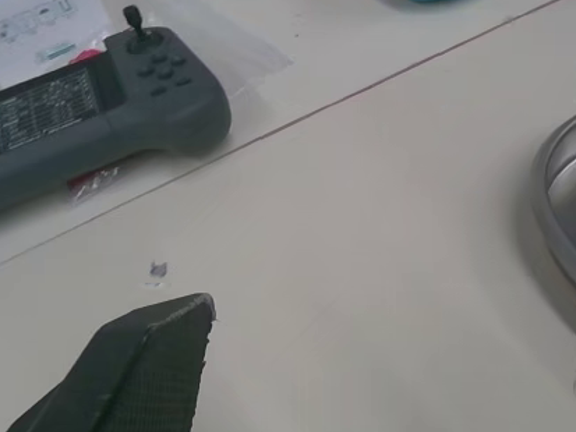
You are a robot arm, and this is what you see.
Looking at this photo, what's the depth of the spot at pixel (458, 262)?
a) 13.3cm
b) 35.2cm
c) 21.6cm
c
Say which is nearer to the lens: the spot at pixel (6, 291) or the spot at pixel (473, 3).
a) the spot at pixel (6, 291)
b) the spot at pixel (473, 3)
a
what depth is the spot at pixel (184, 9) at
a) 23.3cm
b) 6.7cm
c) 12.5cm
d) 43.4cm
d
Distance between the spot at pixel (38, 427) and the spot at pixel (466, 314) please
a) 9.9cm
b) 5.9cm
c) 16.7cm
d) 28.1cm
c
